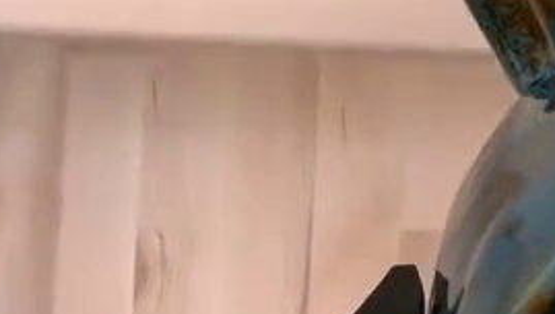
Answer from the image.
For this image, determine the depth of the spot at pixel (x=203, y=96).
0.367 m.
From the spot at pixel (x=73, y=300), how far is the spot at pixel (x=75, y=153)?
0.077 m.
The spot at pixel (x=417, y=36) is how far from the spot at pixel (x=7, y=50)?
0.255 m.
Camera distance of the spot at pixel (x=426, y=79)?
0.349 m.
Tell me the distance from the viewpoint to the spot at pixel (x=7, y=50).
0.382 m.
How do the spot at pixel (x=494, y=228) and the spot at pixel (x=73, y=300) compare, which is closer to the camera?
The spot at pixel (x=494, y=228).
